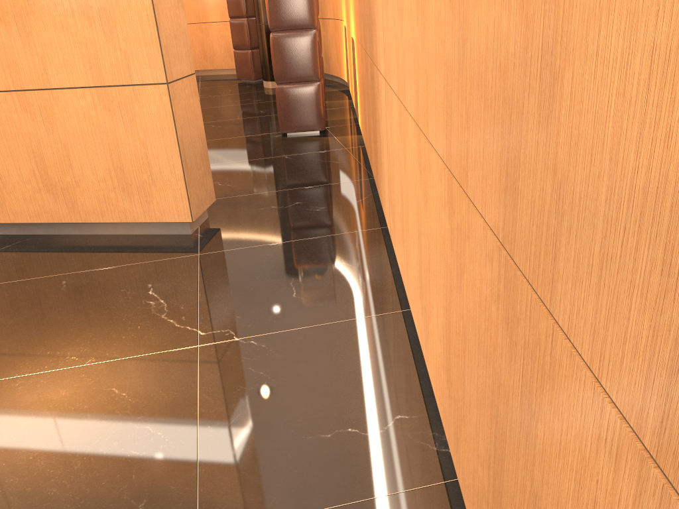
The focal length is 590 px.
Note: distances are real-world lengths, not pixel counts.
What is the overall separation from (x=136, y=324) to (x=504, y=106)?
222cm

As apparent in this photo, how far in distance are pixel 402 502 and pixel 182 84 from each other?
270 centimetres

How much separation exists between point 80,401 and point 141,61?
192cm

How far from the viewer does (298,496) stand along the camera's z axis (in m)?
1.73

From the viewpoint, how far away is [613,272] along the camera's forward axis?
60 cm

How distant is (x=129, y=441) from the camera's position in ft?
6.55

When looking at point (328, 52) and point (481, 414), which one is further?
point (328, 52)

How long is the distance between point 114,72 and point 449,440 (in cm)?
273

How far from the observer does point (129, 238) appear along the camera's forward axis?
12.2ft

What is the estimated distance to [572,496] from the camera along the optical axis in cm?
76

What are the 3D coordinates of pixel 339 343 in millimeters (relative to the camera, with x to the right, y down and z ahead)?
(1, 373, 2460)

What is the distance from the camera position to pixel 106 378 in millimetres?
2342

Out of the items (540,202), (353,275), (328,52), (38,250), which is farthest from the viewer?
(328,52)

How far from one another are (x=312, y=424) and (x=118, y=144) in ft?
7.43

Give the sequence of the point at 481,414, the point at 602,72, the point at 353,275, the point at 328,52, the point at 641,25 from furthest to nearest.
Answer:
the point at 328,52 > the point at 353,275 > the point at 481,414 > the point at 602,72 > the point at 641,25

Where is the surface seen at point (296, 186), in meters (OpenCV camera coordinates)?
(-0.33, -0.52, 4.47)

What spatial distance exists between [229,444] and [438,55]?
4.50 ft

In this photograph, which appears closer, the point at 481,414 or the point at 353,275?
the point at 481,414

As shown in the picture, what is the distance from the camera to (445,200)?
1492 mm

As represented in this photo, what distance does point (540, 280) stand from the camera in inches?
32.3

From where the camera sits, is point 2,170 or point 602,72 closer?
point 602,72

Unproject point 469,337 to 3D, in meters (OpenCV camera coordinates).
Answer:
(0.29, 0.19, 1.32)

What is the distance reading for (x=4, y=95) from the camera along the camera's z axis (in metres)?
3.46
